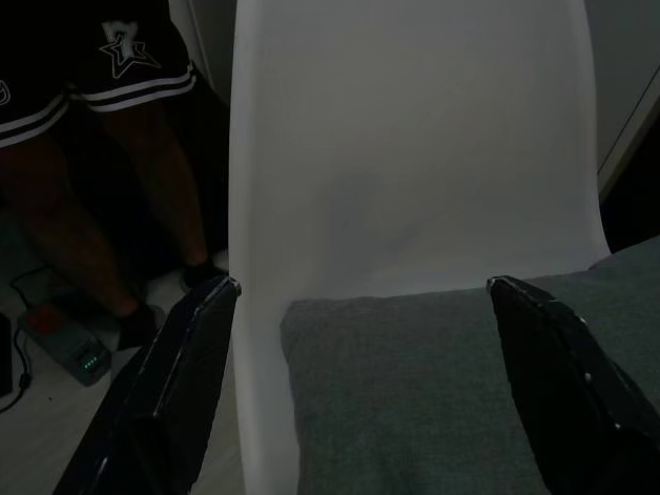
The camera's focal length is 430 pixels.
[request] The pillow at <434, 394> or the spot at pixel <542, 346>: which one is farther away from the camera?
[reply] the pillow at <434, 394>
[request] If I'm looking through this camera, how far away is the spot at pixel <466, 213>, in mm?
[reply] 440 mm
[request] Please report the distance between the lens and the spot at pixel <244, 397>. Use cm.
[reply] 38.4 cm
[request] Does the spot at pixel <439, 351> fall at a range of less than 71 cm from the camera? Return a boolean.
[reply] true
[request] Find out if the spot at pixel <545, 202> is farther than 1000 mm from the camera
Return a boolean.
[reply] false
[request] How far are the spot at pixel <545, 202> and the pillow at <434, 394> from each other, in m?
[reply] 0.250 m
